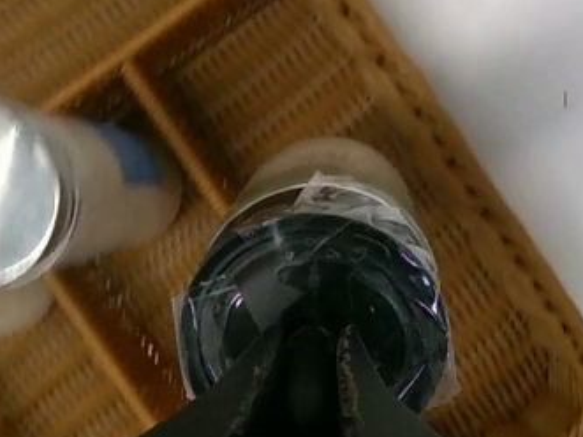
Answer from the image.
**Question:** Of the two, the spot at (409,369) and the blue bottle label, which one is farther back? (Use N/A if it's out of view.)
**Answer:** the blue bottle label

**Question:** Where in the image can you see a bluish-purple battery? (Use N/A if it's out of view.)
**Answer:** N/A

